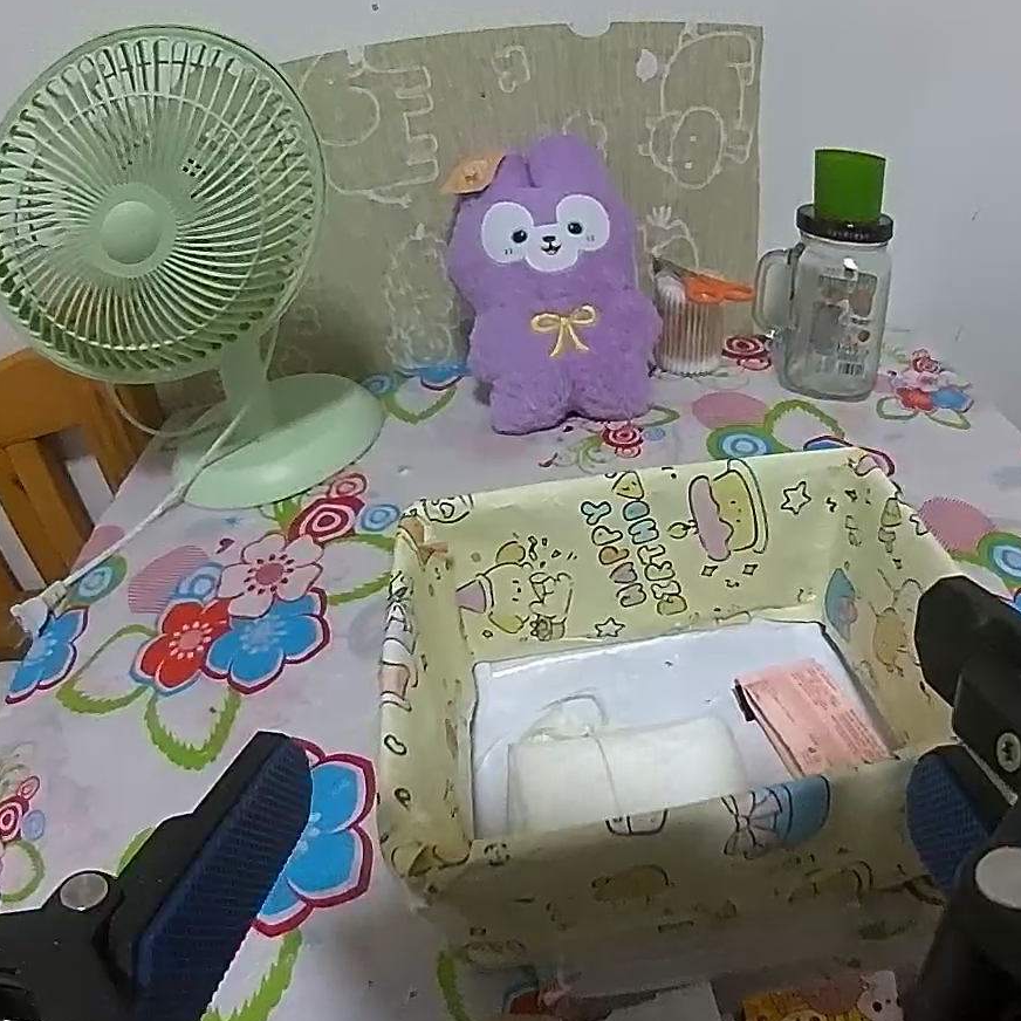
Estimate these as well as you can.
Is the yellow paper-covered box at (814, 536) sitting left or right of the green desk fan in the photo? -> right
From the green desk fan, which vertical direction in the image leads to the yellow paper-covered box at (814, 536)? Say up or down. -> down
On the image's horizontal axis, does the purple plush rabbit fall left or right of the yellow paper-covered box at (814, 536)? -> left
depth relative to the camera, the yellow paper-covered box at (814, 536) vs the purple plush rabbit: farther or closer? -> closer
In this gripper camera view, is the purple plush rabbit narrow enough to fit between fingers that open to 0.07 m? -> no
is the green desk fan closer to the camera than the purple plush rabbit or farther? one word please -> closer
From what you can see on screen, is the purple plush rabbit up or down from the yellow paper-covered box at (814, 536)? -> up
